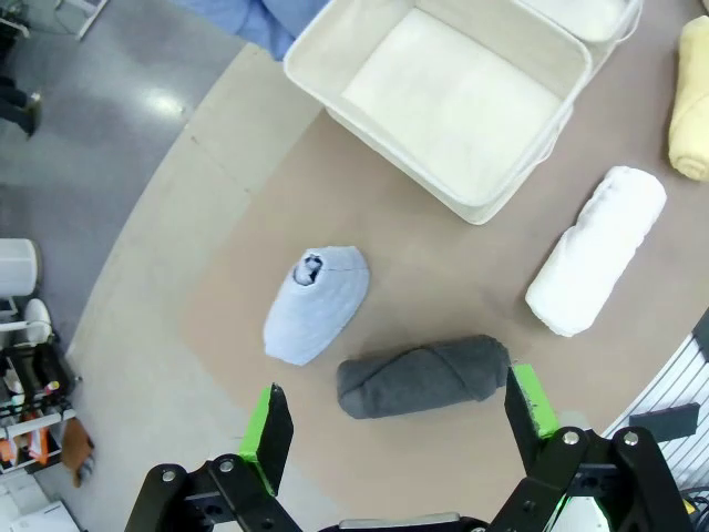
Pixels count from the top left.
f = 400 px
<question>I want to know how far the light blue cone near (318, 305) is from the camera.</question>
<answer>Looks like 1.4 feet.</answer>
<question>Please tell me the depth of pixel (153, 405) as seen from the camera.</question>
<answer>Looks like 5.9 feet.</answer>
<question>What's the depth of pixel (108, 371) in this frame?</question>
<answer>Roughly 6.3 feet from the viewpoint.</answer>
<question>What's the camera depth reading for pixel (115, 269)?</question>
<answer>Maybe 6.1 feet.</answer>
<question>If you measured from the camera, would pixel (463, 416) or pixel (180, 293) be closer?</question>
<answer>Pixel (463, 416).</answer>
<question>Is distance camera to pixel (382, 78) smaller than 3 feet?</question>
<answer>yes</answer>
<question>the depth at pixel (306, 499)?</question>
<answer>Its depth is about 5.0 feet.</answer>
